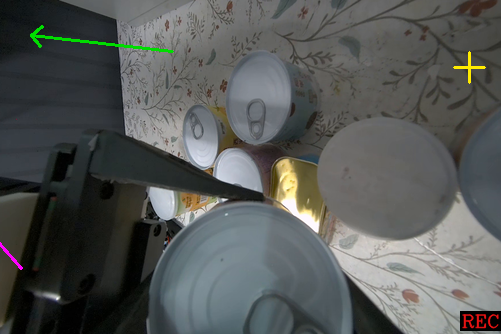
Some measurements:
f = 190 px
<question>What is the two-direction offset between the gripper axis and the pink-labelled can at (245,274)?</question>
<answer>Left: 0.0 centimetres; up: 2.0 centimetres.</answer>
